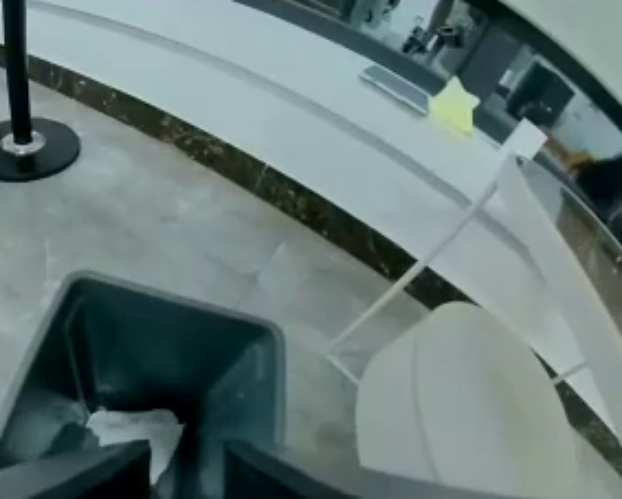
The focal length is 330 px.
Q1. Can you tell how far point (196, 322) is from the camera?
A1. 0.270 metres

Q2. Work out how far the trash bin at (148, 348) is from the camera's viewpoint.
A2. 0.288 metres

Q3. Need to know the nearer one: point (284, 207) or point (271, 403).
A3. point (271, 403)

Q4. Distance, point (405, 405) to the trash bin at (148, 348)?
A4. 0.369 metres

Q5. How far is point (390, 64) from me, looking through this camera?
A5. 0.927 metres

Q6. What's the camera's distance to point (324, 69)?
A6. 0.699 metres

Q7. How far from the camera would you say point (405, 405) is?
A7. 0.467 metres

